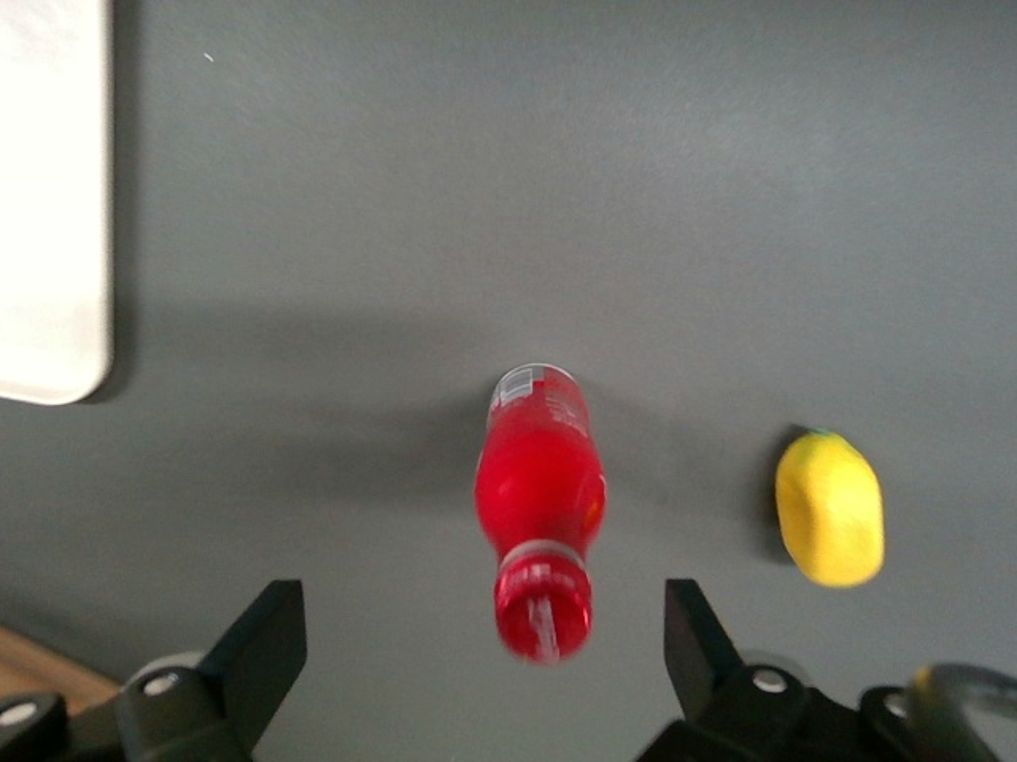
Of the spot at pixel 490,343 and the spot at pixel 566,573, the spot at pixel 566,573 is higher.
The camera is 12.6 in above the table.
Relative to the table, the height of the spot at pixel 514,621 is 7.1 in.
